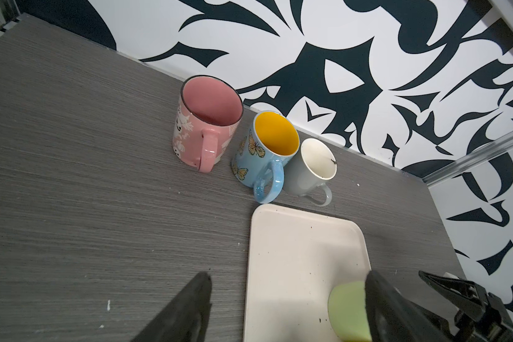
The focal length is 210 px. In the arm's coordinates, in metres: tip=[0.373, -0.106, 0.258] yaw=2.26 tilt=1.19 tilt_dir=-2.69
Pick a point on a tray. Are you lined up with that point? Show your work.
Tray: pixel (303, 252)
Going straight down, the gripper lands at: (189, 319)
Gap right in the image ≈ 0.174 m
Gap up in the image ≈ 0.101 m
Image right, in the arm's axes = (cos(yaw), sin(yaw)) = (cos(2.26), sin(2.26)) = (-0.636, 0.772)
Image up, in the arm's axes = (-sin(yaw), cos(yaw)) = (-0.772, -0.636)
Move = gap right × image right + gap up × image up = 0.174 × (-0.636, 0.772) + 0.101 × (-0.772, -0.636) = (-0.189, 0.070) m
Target = tip + move = (0.373, -0.106) + (-0.189, 0.070) = (0.184, -0.036) m
Distance to move = √((-0.189)² + 0.070²) = 0.202 m
Lined up (within 0.02 m)? 0.202 ≥ 0.02, so no
